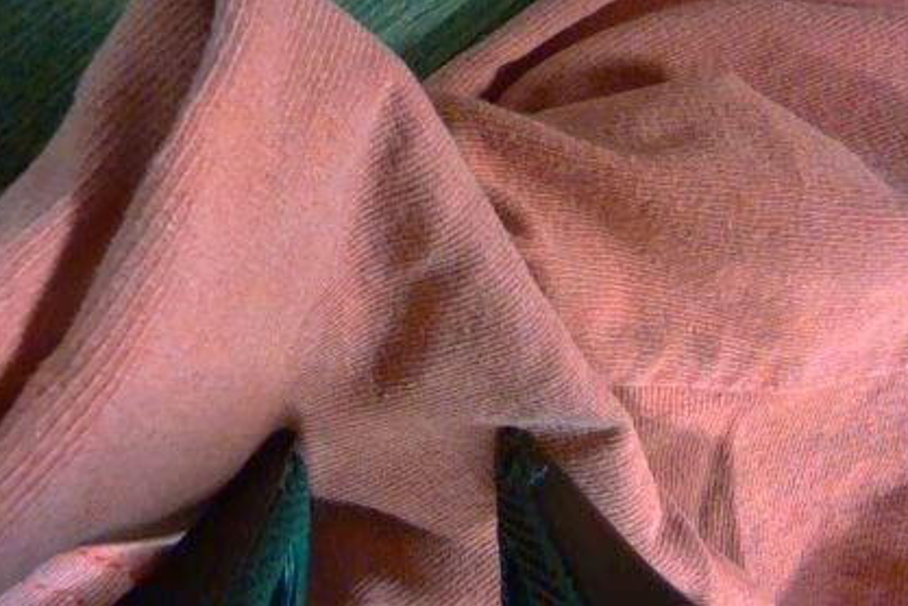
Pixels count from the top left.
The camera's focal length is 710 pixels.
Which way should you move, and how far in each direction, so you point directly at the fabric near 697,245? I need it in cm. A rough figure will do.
About 4 centimetres to the right and 3 centimetres up.
